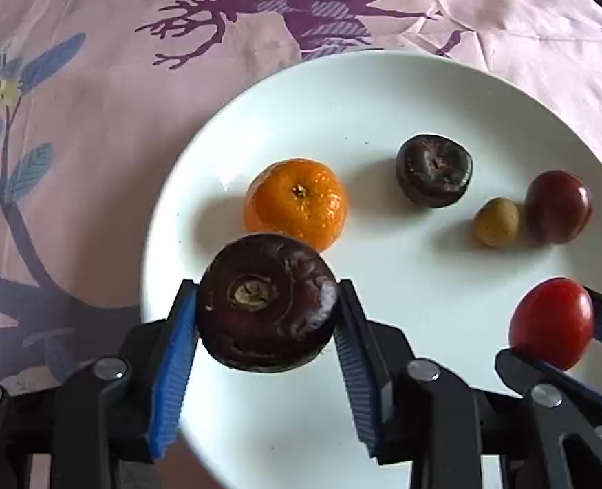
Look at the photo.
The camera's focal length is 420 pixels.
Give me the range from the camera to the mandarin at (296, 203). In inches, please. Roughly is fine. 7in
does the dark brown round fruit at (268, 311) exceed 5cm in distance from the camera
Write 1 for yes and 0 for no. 1
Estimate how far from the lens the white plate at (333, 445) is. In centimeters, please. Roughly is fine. 16cm
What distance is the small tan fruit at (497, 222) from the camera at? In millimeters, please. 191mm
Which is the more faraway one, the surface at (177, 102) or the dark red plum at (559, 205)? the surface at (177, 102)
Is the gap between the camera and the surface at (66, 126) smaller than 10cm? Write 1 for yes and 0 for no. 0
